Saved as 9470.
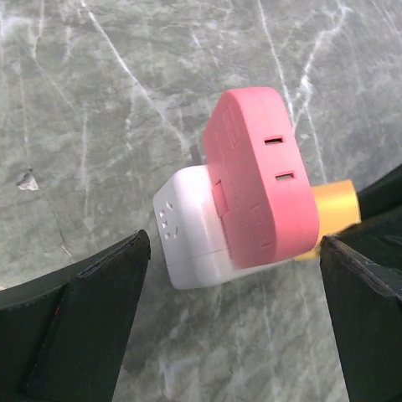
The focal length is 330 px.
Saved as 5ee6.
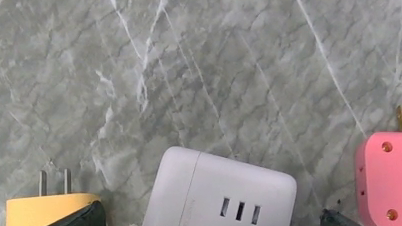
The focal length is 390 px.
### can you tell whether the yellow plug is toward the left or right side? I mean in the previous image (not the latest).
right

